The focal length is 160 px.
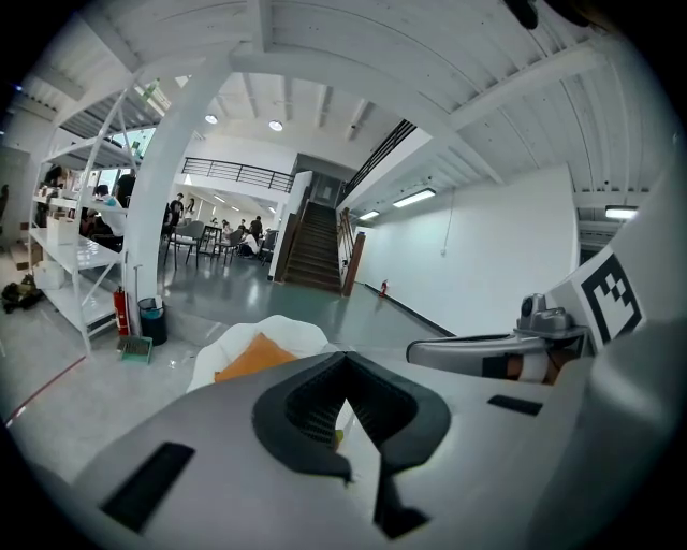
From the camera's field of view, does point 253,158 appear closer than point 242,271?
No

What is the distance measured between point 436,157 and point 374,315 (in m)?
2.642

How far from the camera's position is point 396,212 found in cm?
428.9

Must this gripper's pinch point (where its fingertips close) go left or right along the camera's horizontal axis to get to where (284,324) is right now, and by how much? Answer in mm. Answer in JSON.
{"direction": "left", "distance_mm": 374}

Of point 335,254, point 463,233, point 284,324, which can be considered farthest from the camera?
point 335,254

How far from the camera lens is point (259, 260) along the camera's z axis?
15.138 ft

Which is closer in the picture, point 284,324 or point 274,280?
point 284,324

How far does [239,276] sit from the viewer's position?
8.316ft

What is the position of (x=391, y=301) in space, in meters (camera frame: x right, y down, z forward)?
(1.168, 0.649, 3.854)

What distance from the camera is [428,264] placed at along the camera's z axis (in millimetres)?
2916

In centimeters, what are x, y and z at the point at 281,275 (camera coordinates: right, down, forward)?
(-115.3, 1.2, 291.7)

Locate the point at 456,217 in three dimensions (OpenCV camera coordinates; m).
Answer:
(1.961, -0.996, 2.394)

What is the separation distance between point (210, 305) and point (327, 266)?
2667 mm

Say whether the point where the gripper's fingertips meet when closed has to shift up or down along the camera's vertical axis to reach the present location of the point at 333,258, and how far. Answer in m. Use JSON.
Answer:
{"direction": "up", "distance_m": 0.473}

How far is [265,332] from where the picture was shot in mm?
899

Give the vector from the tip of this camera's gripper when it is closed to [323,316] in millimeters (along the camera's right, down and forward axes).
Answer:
(-254, 461, 1851)

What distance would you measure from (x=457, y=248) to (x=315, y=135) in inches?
281.28

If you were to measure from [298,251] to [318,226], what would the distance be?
158.3 centimetres

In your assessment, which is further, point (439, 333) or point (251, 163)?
point (251, 163)

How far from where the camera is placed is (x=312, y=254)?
3.888 meters

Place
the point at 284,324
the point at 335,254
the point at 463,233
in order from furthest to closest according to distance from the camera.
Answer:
the point at 335,254
the point at 463,233
the point at 284,324

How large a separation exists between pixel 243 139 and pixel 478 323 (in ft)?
31.177

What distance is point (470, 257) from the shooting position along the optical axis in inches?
81.90

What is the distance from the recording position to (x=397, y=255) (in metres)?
3.952

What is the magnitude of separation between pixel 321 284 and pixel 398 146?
284.7cm

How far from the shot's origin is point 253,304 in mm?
1684

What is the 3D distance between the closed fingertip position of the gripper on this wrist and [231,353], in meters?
0.953
